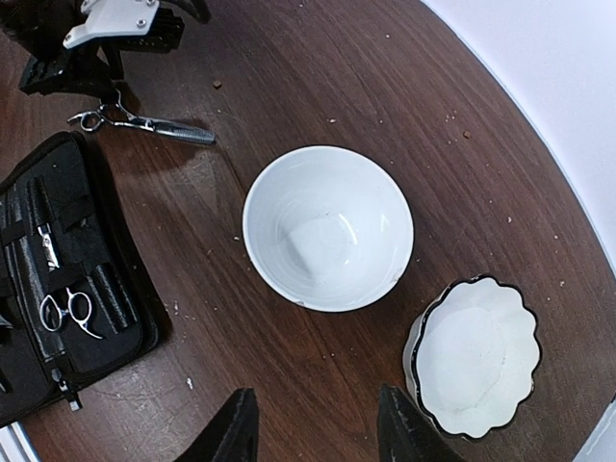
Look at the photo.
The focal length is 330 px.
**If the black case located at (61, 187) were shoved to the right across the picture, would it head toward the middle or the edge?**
the middle

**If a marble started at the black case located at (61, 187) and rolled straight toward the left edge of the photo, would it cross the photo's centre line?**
no

